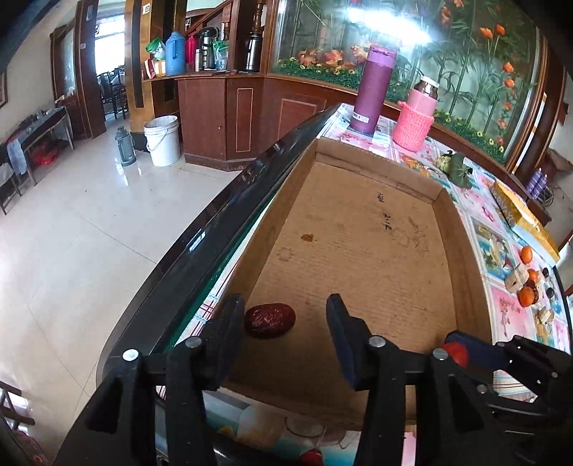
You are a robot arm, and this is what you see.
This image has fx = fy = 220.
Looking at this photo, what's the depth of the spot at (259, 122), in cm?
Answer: 136.1
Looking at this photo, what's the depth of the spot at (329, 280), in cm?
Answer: 17.3
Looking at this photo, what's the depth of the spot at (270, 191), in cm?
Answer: 24.4
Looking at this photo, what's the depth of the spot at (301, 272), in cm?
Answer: 17.5
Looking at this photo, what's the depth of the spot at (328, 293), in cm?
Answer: 16.5
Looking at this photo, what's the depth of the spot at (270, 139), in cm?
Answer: 143.8
